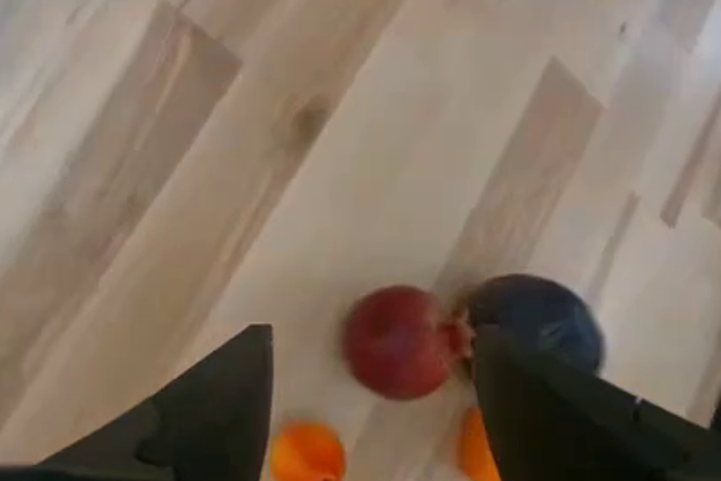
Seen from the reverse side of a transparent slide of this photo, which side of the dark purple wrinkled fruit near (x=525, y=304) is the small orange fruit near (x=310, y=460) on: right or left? right
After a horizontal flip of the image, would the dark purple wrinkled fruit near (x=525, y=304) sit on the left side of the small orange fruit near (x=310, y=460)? yes
